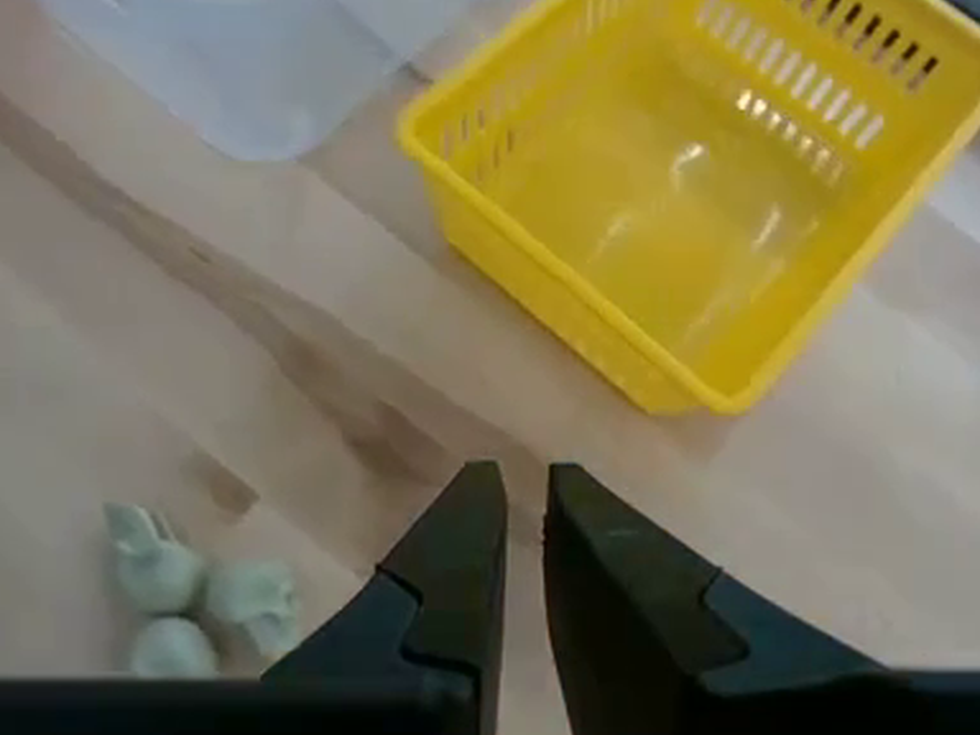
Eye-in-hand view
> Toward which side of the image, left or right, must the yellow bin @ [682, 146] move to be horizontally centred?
left
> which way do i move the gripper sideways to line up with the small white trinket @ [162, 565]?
left
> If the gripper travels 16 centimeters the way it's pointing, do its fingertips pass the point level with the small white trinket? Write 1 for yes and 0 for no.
1
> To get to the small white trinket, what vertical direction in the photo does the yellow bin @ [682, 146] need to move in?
down
